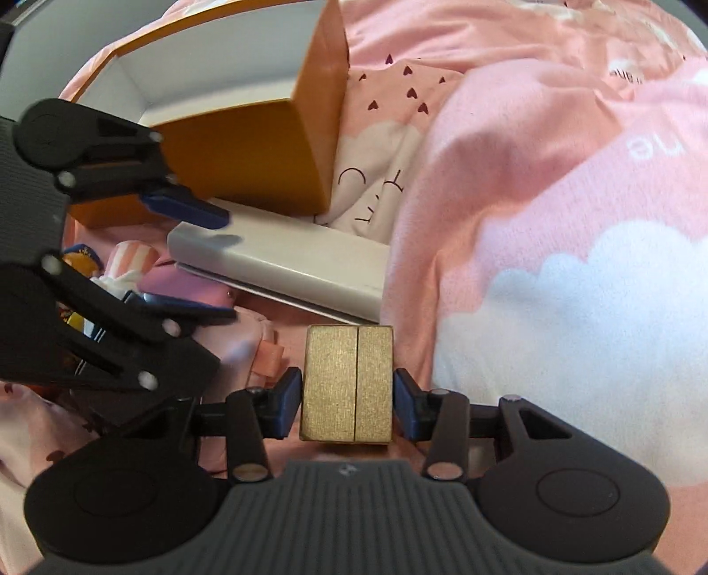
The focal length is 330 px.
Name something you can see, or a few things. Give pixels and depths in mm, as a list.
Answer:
- orange box [248,155]: 193 mm
- white case [283,266]: 193 mm
- gold box [348,383]: 137 mm

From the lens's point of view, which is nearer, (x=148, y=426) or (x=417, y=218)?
(x=148, y=426)

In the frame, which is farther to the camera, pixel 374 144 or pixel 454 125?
pixel 374 144

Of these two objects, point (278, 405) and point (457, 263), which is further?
point (457, 263)

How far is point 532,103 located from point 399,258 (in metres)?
0.123

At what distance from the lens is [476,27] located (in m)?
0.278

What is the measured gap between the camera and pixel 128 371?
0.109 metres

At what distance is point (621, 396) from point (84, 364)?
192mm

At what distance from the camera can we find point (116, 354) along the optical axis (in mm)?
106

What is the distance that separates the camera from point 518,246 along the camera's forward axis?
0.475 feet

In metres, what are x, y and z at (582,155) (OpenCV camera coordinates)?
(0.133, -0.081, 0.140)

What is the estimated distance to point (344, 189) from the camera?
0.856ft

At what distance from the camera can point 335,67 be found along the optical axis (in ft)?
0.785

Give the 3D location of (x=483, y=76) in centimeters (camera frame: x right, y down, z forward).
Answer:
(9.3, -15.1, 17.5)

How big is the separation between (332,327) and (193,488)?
0.349 ft

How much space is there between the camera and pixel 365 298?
187 mm

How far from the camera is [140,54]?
0.266 meters

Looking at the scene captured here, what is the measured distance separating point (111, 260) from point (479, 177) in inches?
10.85
